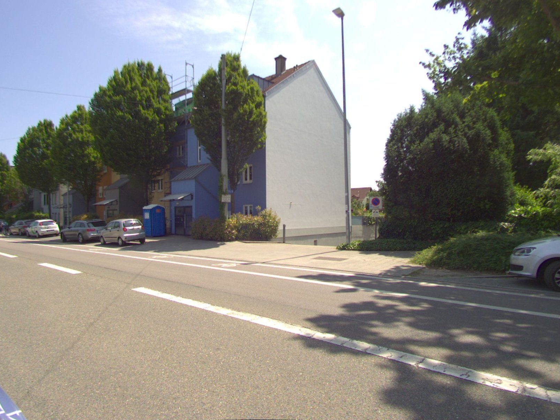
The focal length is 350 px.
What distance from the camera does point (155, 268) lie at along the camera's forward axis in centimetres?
994

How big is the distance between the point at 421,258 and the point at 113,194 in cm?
2852

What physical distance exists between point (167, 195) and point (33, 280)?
21.2m

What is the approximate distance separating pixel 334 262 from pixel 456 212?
605cm

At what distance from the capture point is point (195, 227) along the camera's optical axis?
2137 centimetres

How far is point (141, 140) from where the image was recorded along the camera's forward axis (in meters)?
24.9

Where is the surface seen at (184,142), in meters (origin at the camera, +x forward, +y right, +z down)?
(27.16, -7.53, -5.19)

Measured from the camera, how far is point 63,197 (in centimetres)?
3949

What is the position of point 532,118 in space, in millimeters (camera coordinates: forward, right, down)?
(23596, 16431, -5807)

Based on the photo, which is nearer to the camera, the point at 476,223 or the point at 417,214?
the point at 476,223

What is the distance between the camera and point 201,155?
83.7 feet

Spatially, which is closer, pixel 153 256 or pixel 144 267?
pixel 144 267

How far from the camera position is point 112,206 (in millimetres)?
31515

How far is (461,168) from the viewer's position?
13919mm

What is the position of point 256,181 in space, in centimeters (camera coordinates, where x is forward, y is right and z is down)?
(2347, -165, -186)

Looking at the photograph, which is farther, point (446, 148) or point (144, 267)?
point (446, 148)

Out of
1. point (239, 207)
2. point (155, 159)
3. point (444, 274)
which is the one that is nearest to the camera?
point (444, 274)

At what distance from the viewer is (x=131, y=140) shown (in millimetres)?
24507

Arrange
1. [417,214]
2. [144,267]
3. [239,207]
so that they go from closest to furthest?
[144,267] < [417,214] < [239,207]

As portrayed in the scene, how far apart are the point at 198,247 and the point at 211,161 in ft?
20.7

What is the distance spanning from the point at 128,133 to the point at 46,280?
1890 centimetres

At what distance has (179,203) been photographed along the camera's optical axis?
81.3 feet

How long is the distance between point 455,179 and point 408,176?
1876 mm
